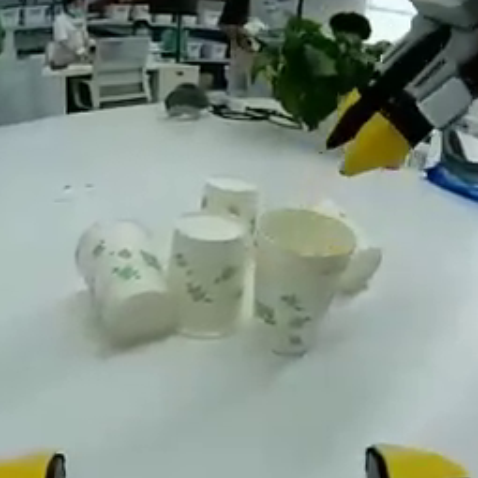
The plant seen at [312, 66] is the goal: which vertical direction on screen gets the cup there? Up
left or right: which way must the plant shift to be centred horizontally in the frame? Left
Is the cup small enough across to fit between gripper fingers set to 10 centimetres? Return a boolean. True
